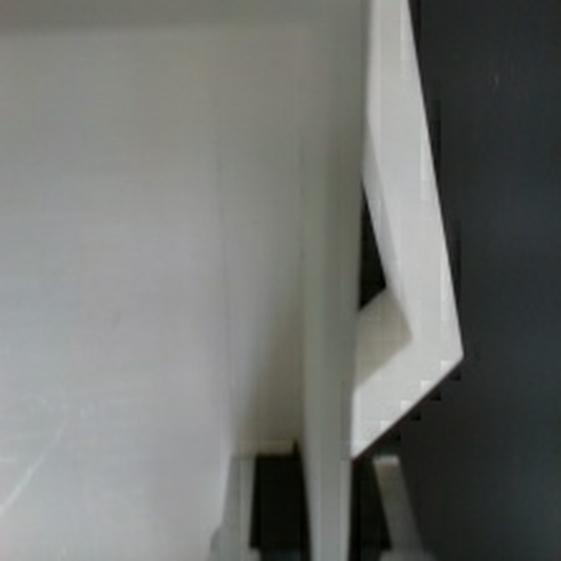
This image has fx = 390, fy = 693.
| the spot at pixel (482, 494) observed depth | 24 centimeters |
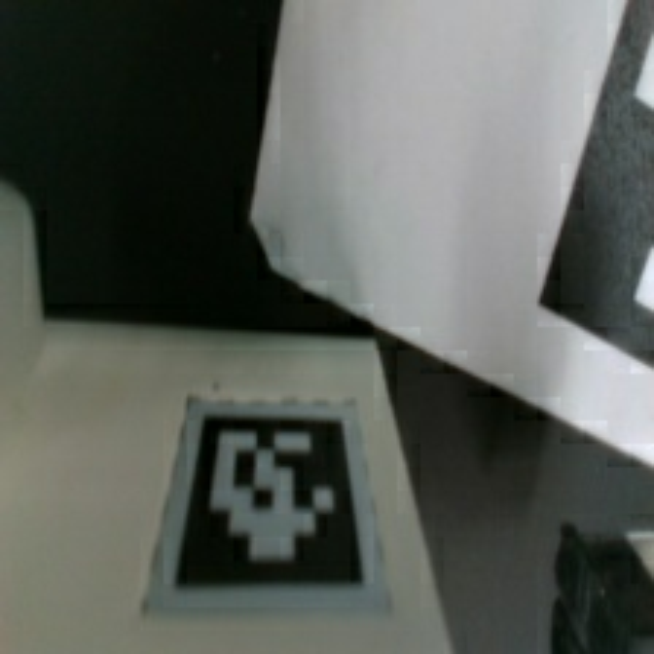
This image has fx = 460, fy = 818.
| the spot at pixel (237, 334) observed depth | 8 centimeters |
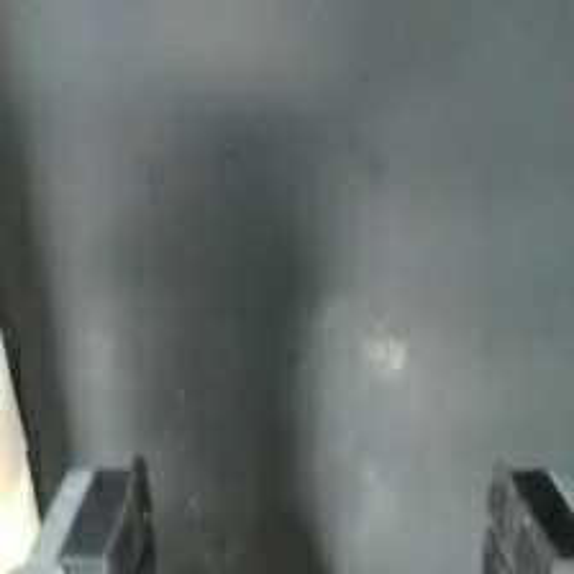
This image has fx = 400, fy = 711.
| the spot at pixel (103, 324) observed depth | 13 centimeters |
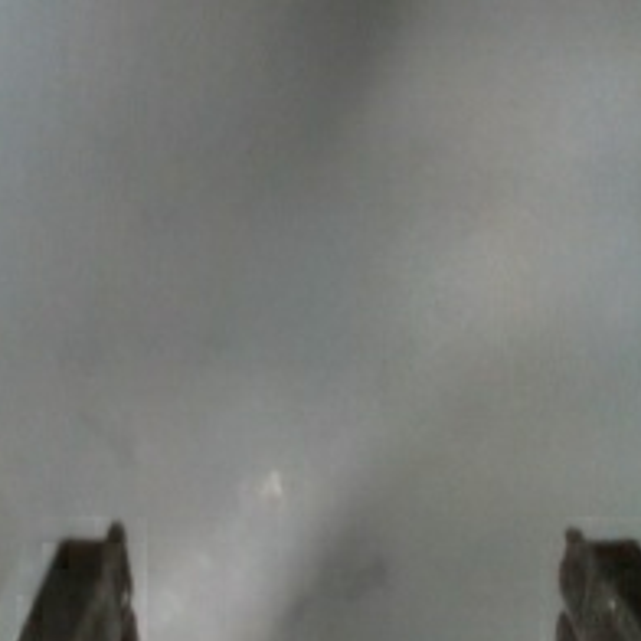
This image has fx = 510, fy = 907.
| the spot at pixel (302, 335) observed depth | 14 centimeters |
